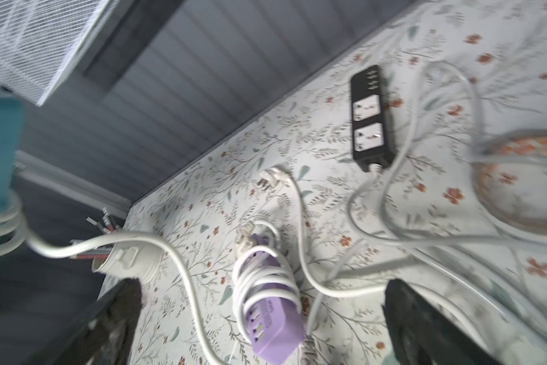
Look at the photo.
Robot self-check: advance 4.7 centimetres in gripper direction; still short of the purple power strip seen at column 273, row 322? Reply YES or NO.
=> YES
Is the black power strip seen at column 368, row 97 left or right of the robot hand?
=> Right
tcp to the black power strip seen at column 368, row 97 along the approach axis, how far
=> 30.1 centimetres
